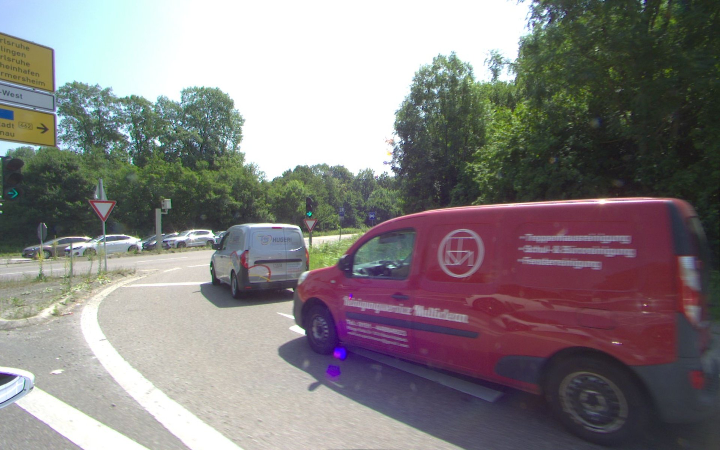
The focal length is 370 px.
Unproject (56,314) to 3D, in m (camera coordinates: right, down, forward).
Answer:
(-5.70, 1.48, 6.90)

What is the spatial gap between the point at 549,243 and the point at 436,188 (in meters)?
14.3

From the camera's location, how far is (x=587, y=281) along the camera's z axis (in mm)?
2720

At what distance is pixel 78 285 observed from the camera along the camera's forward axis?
31.8 feet

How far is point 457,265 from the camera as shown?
344 cm

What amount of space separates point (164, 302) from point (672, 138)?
1449 centimetres

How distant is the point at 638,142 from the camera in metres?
12.0

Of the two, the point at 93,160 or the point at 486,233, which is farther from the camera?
the point at 93,160

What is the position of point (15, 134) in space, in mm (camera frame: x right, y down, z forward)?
(-9762, -2640, 10424)

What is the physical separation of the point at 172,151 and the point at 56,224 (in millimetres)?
23684

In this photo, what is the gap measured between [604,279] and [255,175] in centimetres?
6012

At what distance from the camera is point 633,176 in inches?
416

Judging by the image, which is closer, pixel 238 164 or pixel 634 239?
pixel 634 239

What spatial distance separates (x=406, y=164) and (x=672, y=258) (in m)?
15.5

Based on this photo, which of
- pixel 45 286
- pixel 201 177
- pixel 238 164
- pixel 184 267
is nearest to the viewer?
pixel 45 286

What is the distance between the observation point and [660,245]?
97.9 inches

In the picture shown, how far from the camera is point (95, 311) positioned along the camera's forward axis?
734 cm

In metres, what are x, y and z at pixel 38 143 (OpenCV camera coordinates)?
(-9.45, -2.51, 10.81)

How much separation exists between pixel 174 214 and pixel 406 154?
128 ft

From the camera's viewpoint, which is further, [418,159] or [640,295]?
[418,159]

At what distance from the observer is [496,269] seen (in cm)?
320

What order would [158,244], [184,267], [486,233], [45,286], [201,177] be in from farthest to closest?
[201,177], [158,244], [184,267], [45,286], [486,233]

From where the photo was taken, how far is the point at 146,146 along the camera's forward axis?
6741 centimetres
